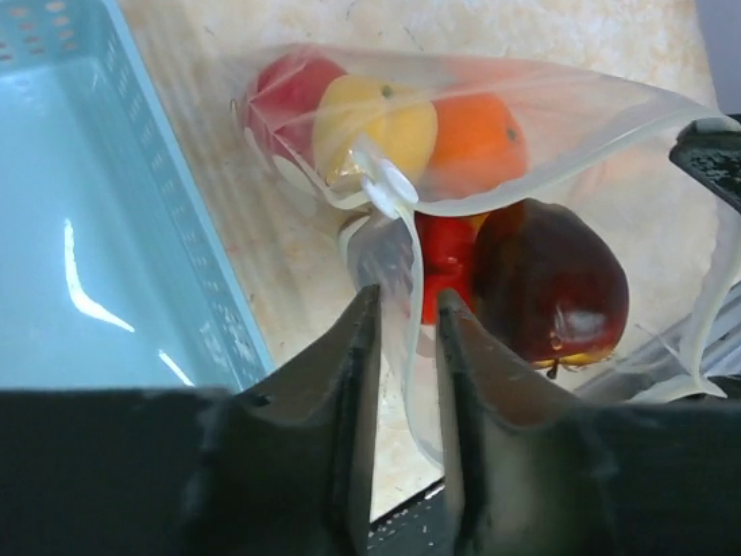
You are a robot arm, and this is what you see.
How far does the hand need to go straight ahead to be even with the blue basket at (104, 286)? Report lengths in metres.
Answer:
0.089 metres from the fingertips.
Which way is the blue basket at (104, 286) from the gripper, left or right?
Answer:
Easy: left.
